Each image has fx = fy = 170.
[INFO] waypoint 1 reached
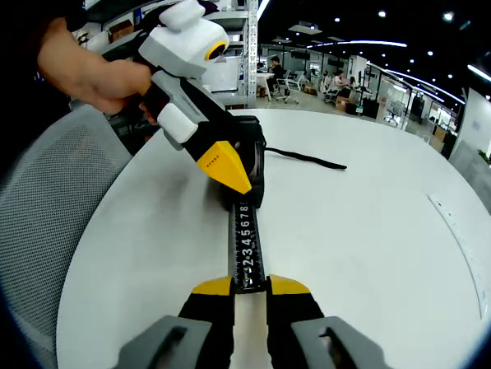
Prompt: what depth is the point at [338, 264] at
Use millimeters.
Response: 129 mm

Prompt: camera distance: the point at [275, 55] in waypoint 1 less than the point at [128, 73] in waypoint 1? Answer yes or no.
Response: No

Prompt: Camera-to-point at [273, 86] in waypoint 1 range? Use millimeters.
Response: 4097 mm

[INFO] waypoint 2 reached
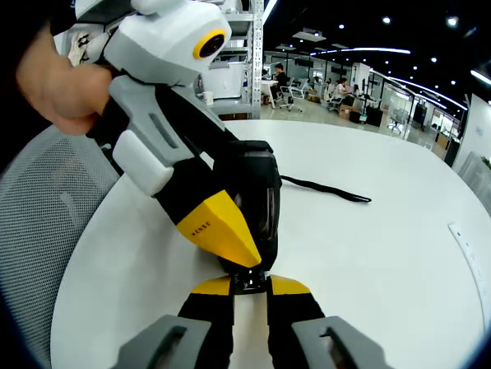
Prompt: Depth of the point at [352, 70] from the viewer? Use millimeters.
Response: 4101 mm

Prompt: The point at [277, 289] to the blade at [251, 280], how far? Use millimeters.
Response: 32 mm

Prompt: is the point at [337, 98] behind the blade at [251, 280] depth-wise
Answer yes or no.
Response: Yes

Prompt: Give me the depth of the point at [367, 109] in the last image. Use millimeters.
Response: 3576 mm

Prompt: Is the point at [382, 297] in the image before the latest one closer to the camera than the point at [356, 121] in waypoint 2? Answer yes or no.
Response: Yes

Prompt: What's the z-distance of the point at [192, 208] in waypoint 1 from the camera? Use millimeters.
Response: 188 mm

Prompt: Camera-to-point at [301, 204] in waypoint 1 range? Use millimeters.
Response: 189 mm

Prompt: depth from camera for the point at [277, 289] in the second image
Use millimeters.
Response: 81 mm

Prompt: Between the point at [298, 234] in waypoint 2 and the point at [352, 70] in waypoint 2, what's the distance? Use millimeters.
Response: 6586 mm

